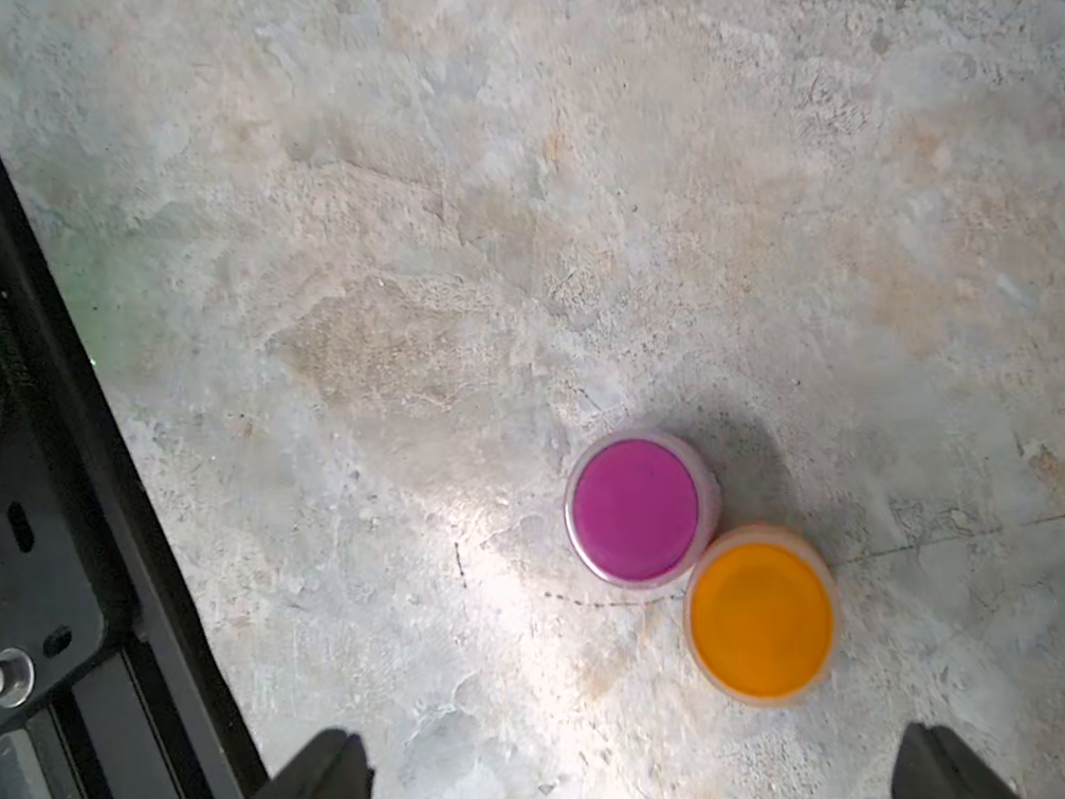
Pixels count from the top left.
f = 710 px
How wide is the magenta can, so I know how far to open the claw in centimeters? No need to be exact. Answer in a sentence.
That'd be about 3 cm.
I'd like the distance from the camera to the magenta can. Answer in centimeters. No need to be exact. Answer in a sentence.
Its depth is about 16 cm.
